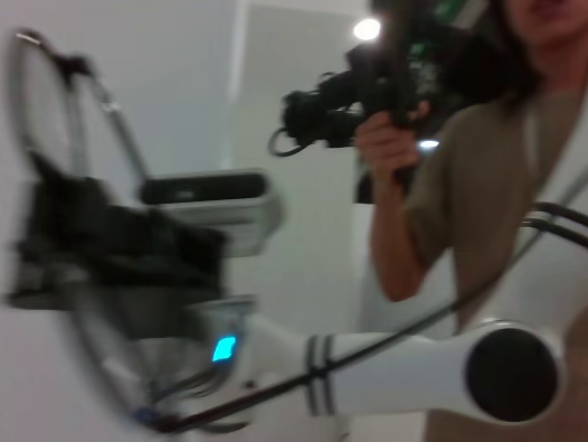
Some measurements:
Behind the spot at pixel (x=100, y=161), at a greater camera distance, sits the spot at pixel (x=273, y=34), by 1.22 m.
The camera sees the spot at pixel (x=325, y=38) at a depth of 2.00 m.
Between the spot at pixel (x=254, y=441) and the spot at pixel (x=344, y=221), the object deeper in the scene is the spot at pixel (x=344, y=221).
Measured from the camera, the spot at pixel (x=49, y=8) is 0.80 m away.
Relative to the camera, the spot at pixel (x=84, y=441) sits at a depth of 0.72 m.
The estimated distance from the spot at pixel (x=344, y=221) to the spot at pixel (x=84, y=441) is 1.10 m.
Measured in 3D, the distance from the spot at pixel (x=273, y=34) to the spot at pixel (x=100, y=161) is 1.32 m.
